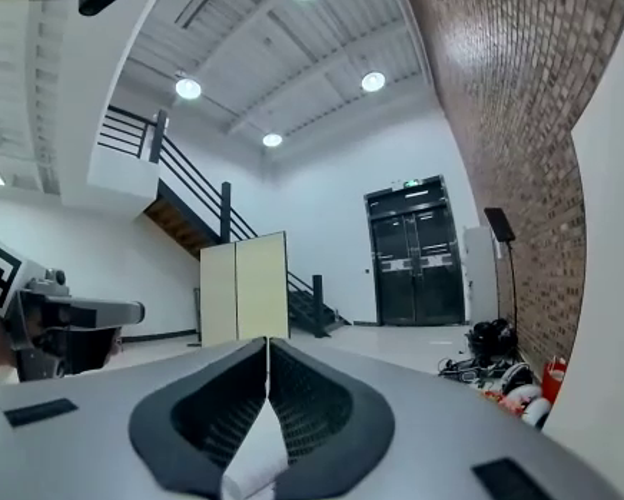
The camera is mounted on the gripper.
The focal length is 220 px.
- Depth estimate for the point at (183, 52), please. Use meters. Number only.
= 3.09
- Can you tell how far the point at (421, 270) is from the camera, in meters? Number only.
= 4.84
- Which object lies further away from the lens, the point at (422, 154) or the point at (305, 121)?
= point at (305, 121)
